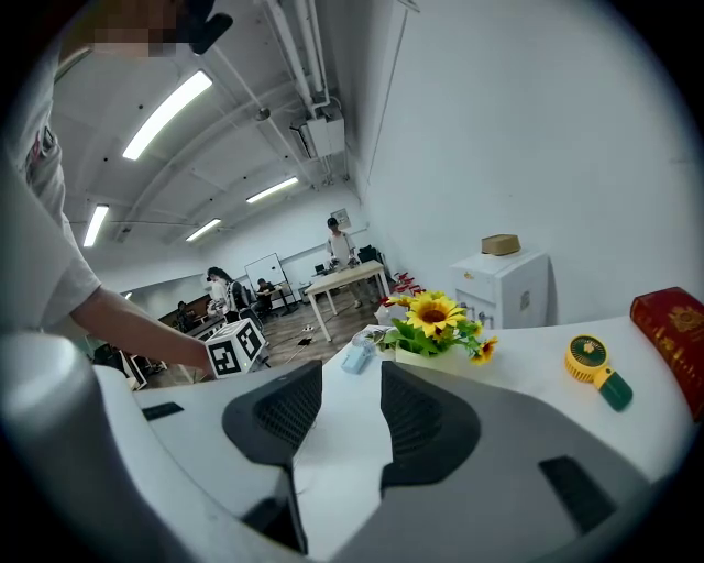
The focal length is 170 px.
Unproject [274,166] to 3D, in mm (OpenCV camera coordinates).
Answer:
(-1736, -2638, 3238)

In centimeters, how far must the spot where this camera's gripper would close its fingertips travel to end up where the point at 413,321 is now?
16.3

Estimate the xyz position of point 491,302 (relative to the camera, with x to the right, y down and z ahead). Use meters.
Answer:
(0.474, 0.077, 0.454)

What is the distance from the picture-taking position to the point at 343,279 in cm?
200.2

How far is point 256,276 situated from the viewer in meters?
4.77

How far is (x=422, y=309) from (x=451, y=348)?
7.7 cm

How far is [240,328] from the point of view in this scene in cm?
24.0

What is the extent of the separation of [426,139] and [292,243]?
4.53 m

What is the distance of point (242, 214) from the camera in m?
4.60

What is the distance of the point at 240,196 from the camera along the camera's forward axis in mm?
3709

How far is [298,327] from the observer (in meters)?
3.15

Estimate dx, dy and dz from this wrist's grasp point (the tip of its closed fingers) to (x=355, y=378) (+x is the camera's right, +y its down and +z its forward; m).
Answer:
(0.022, 0.173, 0.240)

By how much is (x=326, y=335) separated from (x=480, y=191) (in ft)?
7.18

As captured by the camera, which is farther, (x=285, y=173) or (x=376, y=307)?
(x=285, y=173)

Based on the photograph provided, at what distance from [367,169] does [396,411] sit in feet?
10.24

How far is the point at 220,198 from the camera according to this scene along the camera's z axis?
3.37 meters

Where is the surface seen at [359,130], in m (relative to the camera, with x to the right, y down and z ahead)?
(0.151, -2.272, 2.017)

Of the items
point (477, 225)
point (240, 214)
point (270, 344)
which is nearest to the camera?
point (477, 225)

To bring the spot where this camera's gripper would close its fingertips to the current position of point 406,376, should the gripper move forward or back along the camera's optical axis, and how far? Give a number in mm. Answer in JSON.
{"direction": "back", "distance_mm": 27}

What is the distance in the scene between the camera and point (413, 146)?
103.0 centimetres

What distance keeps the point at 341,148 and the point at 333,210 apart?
83.52 inches

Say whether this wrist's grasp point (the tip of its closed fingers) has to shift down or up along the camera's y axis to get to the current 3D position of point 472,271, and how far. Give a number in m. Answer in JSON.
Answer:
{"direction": "up", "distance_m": 0.085}

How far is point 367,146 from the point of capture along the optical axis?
2.00m

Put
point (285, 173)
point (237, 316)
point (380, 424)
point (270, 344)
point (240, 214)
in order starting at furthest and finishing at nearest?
point (240, 214) → point (285, 173) → point (270, 344) → point (237, 316) → point (380, 424)

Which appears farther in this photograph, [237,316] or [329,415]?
[237,316]

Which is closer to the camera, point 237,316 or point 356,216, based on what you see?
point 237,316

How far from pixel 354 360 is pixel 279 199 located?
17.327 ft
